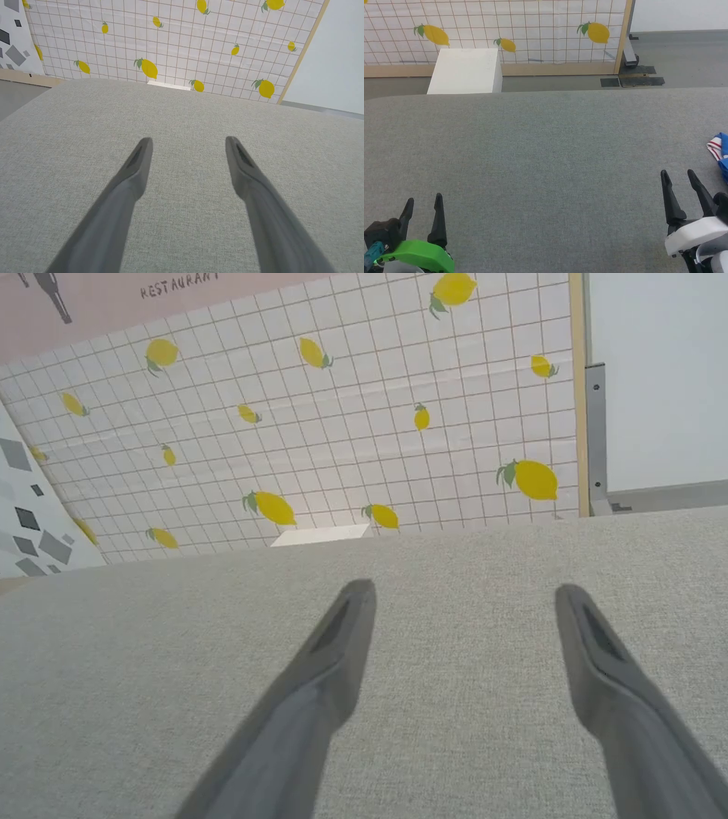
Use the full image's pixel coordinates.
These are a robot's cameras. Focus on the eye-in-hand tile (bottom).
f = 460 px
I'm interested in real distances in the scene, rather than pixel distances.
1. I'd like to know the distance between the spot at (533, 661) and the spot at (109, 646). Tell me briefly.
Just about 33.9 cm.
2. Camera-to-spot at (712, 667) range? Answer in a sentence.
It's roughly 20.5 cm from the lens.
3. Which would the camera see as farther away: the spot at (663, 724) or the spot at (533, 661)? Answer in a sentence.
That's the spot at (533, 661).
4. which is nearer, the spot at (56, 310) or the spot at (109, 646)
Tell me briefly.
the spot at (109, 646)
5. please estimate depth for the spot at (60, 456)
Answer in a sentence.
It's 124.1 cm away.
